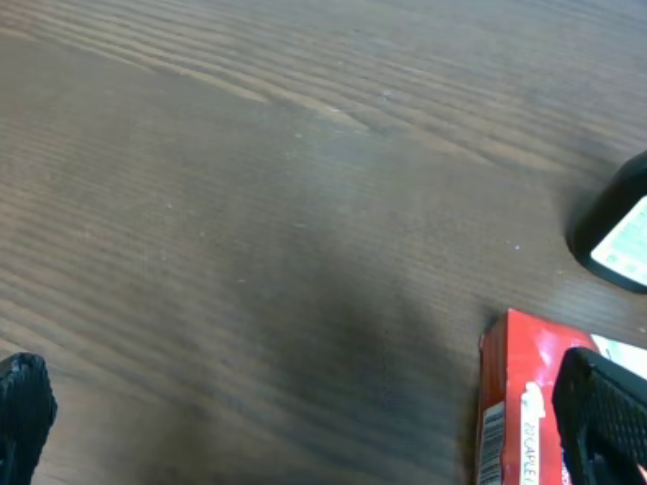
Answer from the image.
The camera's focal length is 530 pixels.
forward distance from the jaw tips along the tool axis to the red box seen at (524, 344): 8.7 cm.
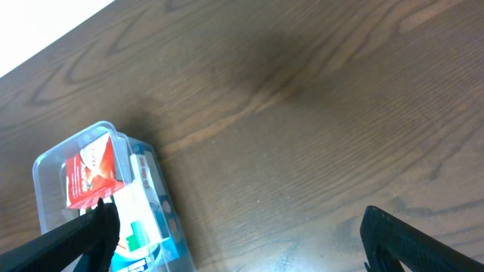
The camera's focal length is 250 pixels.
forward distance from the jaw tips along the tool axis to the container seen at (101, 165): 19.1 cm.
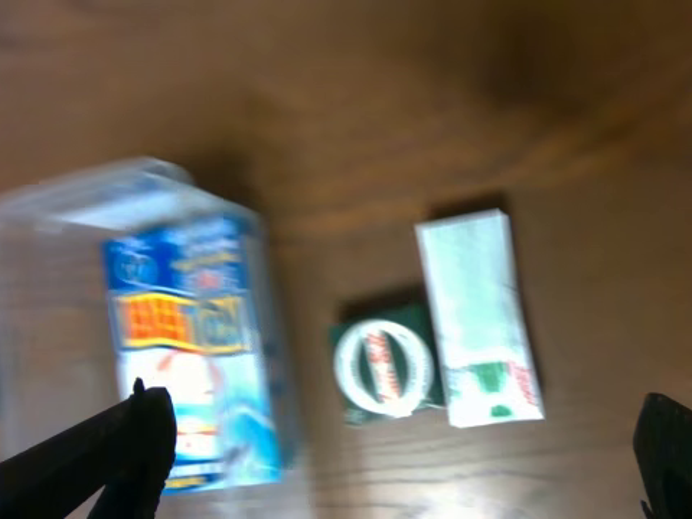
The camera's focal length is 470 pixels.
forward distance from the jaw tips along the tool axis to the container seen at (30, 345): 22.7 cm.
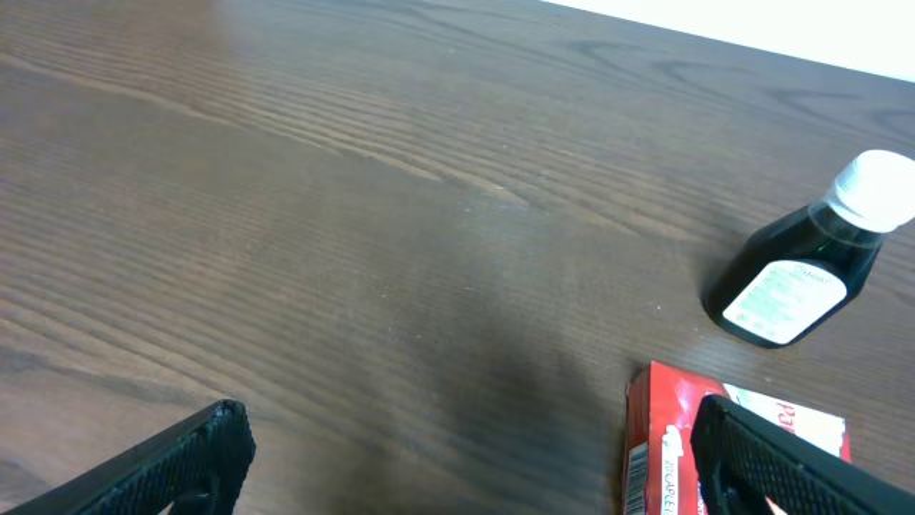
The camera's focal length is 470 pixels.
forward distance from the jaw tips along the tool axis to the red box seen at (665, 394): 8.7 cm.
